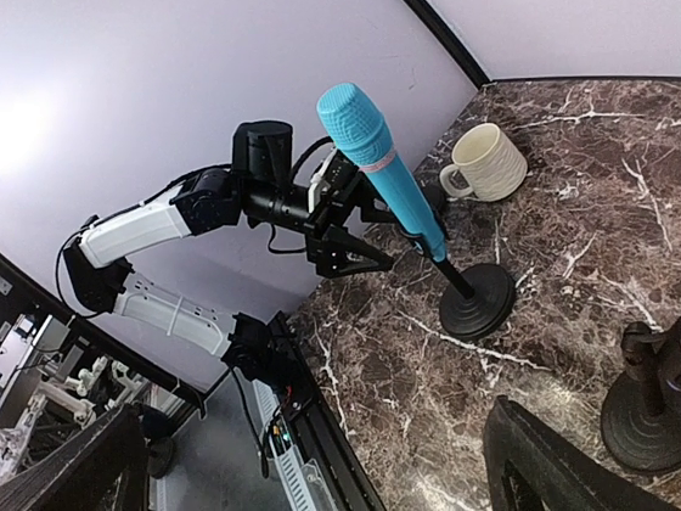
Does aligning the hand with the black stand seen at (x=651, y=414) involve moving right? Yep.
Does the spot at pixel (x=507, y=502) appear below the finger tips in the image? Yep.
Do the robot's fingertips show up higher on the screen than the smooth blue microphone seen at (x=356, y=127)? Nope.
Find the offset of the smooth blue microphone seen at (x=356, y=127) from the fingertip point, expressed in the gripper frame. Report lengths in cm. Relative to the jaws and in their own frame, the smooth blue microphone seen at (x=356, y=127) is 3.0cm right, 1.8cm up and 24.4cm forward.
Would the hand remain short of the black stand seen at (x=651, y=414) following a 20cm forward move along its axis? Nope.
